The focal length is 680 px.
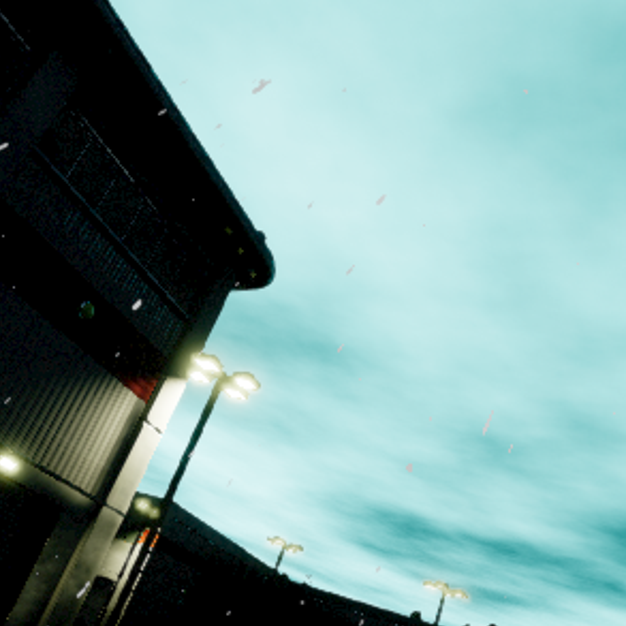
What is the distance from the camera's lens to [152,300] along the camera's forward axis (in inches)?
766

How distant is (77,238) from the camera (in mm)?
17007

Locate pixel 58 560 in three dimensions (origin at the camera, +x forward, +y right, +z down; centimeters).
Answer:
(1706, -648, 638)

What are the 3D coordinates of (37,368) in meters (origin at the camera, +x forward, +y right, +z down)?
(16.18, -6.54, 1.40)

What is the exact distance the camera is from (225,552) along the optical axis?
5672 centimetres

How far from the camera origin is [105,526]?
1812 centimetres

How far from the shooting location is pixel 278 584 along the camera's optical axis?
64250 millimetres

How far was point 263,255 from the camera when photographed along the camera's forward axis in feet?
71.7

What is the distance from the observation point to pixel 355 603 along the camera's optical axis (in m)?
62.5

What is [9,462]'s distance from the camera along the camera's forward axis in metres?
15.5

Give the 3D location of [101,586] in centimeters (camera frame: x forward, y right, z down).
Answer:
(4859, -1542, 2008)

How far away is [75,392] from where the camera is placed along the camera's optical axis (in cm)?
1723
